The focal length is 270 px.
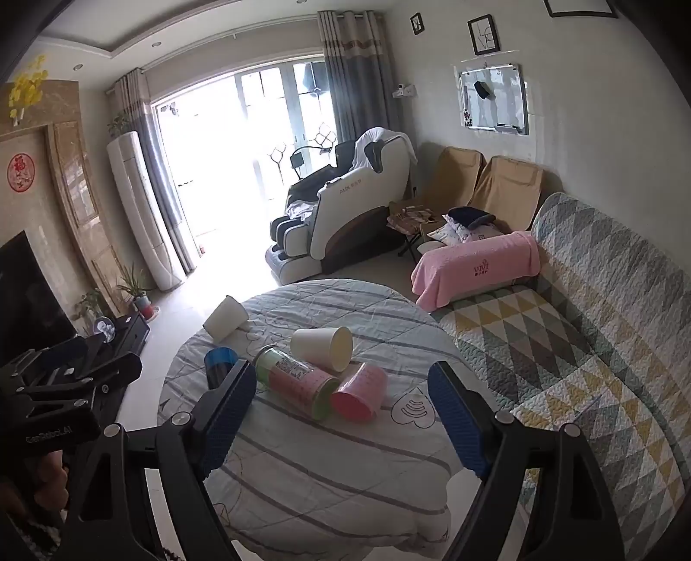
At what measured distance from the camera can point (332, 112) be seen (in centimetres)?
216.4

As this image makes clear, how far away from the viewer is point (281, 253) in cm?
207.3

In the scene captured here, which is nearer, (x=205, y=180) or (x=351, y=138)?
(x=351, y=138)

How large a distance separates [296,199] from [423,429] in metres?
2.222

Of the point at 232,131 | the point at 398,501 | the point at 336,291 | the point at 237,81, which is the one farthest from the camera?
the point at 232,131

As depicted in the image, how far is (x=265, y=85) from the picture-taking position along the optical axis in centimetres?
207.5

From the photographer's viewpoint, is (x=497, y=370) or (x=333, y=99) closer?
(x=497, y=370)

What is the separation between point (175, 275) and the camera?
2365mm

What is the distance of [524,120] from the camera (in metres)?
0.927

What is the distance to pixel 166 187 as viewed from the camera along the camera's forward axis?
2.154 metres

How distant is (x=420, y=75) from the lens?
165.9 cm

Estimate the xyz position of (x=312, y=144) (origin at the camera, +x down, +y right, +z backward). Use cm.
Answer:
(-162.9, -30.9, -252.6)

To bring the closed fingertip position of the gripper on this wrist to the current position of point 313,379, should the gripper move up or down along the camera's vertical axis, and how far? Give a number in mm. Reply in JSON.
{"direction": "down", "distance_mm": 74}

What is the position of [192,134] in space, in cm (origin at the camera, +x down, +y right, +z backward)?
(-189.5, -174.1, -234.3)

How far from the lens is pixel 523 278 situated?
1.022 metres

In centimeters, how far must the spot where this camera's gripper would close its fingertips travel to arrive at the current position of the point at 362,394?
20.7

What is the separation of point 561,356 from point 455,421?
97.8 cm

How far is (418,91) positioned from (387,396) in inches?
100.56

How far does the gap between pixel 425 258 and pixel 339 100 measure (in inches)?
82.27

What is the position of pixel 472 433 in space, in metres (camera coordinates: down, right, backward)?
(0.044, 0.042, -0.070)

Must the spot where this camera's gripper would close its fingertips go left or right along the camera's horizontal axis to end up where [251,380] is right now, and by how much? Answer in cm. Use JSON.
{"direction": "left", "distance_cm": 4.0}

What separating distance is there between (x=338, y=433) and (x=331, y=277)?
1.768 m

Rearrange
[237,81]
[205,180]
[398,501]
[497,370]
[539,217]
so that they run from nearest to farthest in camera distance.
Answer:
[398,501] < [497,370] < [539,217] < [237,81] < [205,180]

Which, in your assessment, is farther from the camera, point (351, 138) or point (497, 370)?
point (351, 138)

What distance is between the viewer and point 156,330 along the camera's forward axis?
180.9cm

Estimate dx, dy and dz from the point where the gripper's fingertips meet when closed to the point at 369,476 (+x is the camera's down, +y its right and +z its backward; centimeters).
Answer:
(18.3, 3.4, -14.0)

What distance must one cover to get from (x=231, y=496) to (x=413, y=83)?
2.853m
